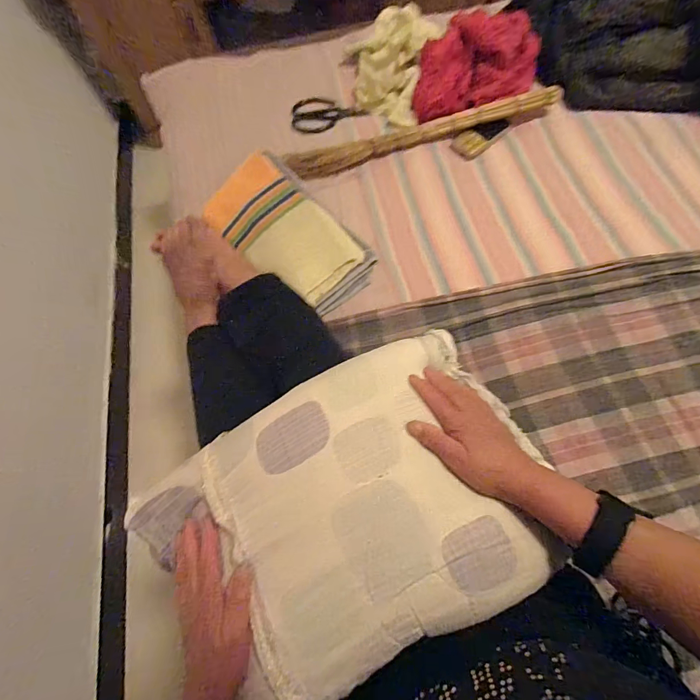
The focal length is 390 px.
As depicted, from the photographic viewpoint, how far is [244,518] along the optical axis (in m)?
0.390

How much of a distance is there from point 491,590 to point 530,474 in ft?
0.364

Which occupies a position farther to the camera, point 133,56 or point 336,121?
point 133,56

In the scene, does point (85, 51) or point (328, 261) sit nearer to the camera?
point (328, 261)

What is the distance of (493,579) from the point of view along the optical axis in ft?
1.170

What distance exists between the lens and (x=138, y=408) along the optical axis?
1.142m

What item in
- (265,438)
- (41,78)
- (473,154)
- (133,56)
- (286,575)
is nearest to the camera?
(286,575)

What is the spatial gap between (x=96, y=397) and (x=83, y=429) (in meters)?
0.085

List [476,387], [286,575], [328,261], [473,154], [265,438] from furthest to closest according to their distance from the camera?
[473,154] → [328,261] → [476,387] → [265,438] → [286,575]

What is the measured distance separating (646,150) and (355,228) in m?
0.568

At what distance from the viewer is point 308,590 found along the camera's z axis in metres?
0.357

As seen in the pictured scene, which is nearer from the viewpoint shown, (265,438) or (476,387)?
(265,438)

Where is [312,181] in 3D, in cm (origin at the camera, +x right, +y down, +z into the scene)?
(-7.4, -33.1, 76.1)

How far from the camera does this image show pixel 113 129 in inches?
55.69

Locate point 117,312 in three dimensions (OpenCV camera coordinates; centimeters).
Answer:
(-72.7, -11.8, 120.9)

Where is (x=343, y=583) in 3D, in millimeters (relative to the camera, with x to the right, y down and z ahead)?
(-6, 215, 357)

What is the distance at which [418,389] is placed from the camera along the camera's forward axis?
0.441 meters

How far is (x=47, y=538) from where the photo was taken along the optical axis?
0.816 meters

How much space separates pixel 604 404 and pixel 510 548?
311 mm

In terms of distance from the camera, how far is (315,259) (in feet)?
2.224

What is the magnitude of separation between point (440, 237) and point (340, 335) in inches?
10.14

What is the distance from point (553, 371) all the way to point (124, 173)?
1.615m

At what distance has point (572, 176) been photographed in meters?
0.739
